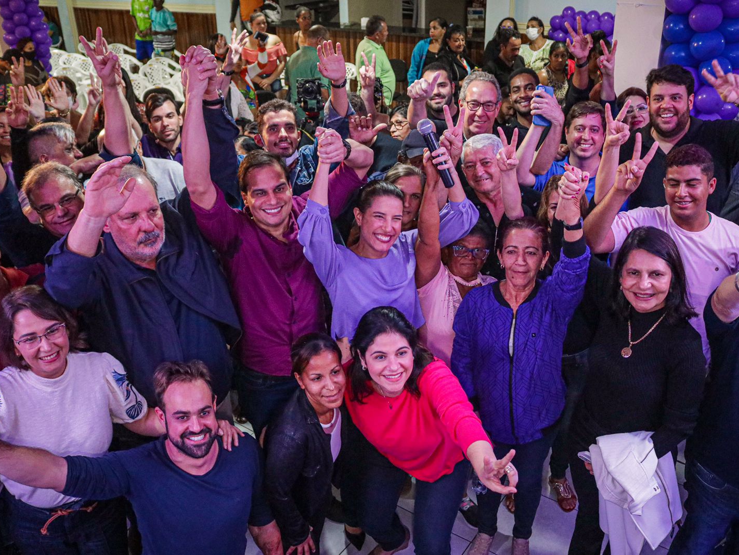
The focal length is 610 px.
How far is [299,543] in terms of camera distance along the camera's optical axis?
7.36ft

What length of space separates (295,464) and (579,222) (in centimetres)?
126

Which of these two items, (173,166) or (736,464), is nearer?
(736,464)

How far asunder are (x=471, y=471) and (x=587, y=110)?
1.77m

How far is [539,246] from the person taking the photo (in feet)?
7.12

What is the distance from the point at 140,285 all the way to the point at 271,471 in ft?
2.53

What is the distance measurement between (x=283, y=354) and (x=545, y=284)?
3.23ft

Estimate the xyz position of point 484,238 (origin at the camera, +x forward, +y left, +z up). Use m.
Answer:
(2.48, -0.47, 0.16)

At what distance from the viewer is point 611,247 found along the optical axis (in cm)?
235

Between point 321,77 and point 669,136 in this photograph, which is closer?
point 669,136

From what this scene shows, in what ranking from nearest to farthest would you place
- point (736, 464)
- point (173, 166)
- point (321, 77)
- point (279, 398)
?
point (736, 464), point (279, 398), point (173, 166), point (321, 77)

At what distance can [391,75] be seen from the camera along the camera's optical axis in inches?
246

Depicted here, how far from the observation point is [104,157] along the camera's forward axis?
2.68 m

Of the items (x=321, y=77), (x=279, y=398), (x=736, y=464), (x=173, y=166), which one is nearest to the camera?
(x=736, y=464)

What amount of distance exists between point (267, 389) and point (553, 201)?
1355mm

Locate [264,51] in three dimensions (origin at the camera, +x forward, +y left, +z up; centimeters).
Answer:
(631, 108, 233)

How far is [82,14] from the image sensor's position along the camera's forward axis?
463 inches

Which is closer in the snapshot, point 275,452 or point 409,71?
point 275,452

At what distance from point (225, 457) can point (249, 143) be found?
1881 mm

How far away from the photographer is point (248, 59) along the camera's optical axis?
614cm

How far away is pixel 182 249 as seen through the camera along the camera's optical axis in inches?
81.9

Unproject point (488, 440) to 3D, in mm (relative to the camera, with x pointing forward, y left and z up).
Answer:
(1896, -371, -508)

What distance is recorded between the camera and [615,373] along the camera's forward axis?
1.97m
